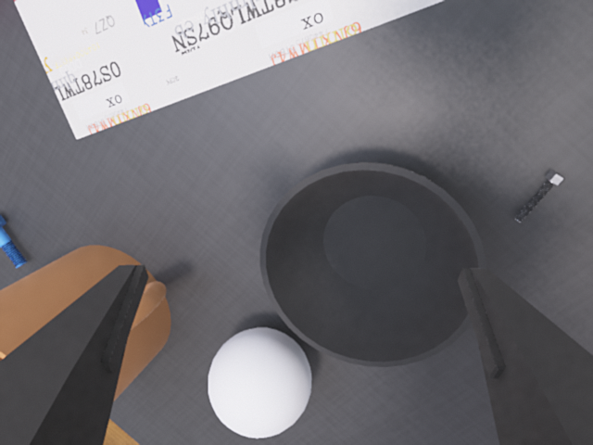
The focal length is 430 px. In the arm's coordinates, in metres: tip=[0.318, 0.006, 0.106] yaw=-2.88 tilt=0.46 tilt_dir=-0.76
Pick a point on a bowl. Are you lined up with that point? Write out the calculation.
Bowl: pixel (370, 263)
Spot straight below the gripper: (358, 175)
Offset right in the picture: about 0.006 m
Offset up in the picture: about -0.050 m
Picture right, in the arm's axes = (cos(yaw), sin(yaw)) = (cos(-2.88), sin(-2.88)) = (-0.966, -0.259)
Picture up, in the arm's axes = (-sin(yaw), cos(yaw)) = (0.259, -0.966)
Move = offset right * picture right + offset up * picture up = 0.006 * (-0.966, -0.259) + (-0.050) * (0.259, -0.966) = (-0.019, 0.047) m
New position = tip + move = (0.318, 0.006) + (-0.019, 0.047) = (0.299, 0.053) m
Length of the move = sqrt((-0.019)^2 + 0.047^2) = 0.051 m
Lined up (within 0.02 m)? 0.051 >= 0.02, so no
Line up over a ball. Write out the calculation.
Ball: pixel (259, 382)
Spot straight below the gripper: (358, 175)
Offset right in the picture: about -0.039 m
Offset up in the picture: about -0.099 m
Picture right, in the arm's axes = (cos(yaw), sin(yaw)) = (cos(-2.88), sin(-2.88)) = (-0.966, -0.259)
Picture up, in the arm's axes = (-sin(yaw), cos(yaw)) = (0.259, -0.966)
Move = offset right * picture right + offset up * picture up = -0.039 * (-0.966, -0.259) + (-0.099) * (0.259, -0.966) = (0.012, 0.106) m
New position = tip + move = (0.318, 0.006) + (0.012, 0.106) = (0.330, 0.112) m
Length of the move = sqrt(0.012^2 + 0.106^2) = 0.107 m
Lined up before the move (within 0.02 m)? 0.107 >= 0.02, so no
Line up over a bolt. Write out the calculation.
Bolt: pixel (539, 195)
Spot straight below the gripper: (358, 175)
Offset right in the picture: about 0.078 m
Offset up in the picture: about -0.006 m
Picture right, in the arm's axes = (cos(yaw), sin(yaw)) = (cos(-2.88), sin(-2.88)) = (-0.966, -0.259)
Picture up, in the arm's axes = (-sin(yaw), cos(yaw)) = (0.259, -0.966)
Move = offset right * picture right + offset up * picture up = 0.078 * (-0.966, -0.259) + (-0.006) * (0.259, -0.966) = (-0.077, -0.014) m
New position = tip + move = (0.318, 0.006) + (-0.077, -0.014) = (0.241, -0.008) m
Length of the move = sqrt((-0.077)^2 + (-0.014)^2) = 0.078 m
Lined up before the move (within 0.02 m)? 0.078 >= 0.02, so no
